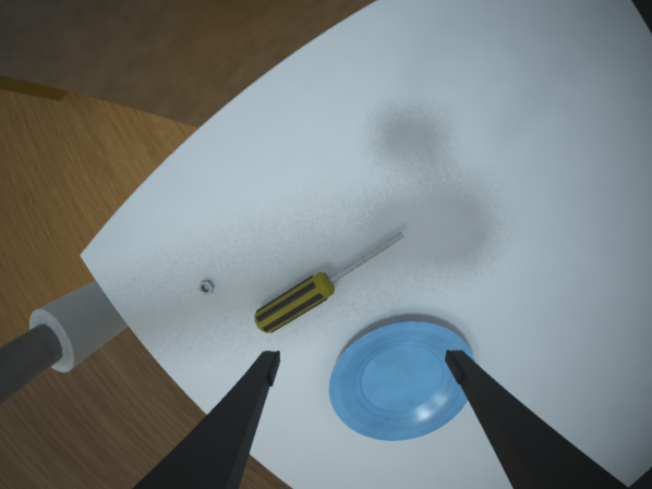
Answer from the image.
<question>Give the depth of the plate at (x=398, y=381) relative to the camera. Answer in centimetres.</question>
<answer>31.0 centimetres</answer>
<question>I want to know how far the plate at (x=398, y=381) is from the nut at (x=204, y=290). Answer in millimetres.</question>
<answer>209 millimetres</answer>
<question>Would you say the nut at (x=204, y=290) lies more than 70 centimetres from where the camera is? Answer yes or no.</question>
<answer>no</answer>
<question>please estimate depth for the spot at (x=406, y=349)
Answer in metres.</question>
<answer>0.302 metres</answer>
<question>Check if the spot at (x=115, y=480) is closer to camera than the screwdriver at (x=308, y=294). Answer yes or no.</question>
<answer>no</answer>
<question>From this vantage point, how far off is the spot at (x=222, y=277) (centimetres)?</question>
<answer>30.2 centimetres</answer>
